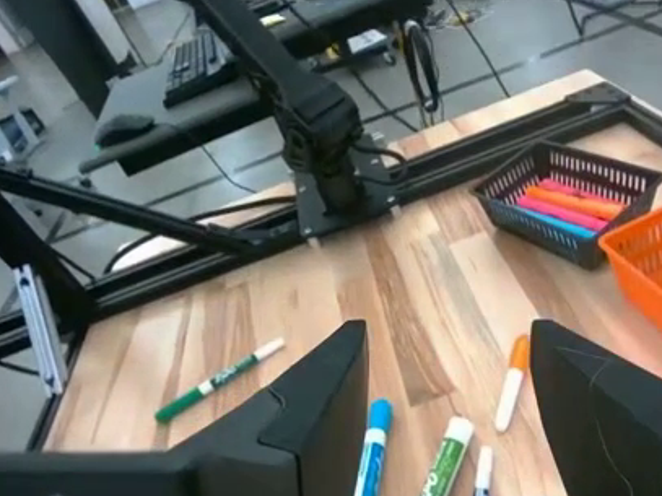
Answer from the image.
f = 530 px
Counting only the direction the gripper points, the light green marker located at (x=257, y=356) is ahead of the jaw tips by 0.354 m.
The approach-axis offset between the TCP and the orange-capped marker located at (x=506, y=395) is 0.240 m.
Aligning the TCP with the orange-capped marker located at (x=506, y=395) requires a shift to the right.
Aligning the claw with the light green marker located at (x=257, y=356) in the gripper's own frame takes 0.151 m left and 0.231 m down.
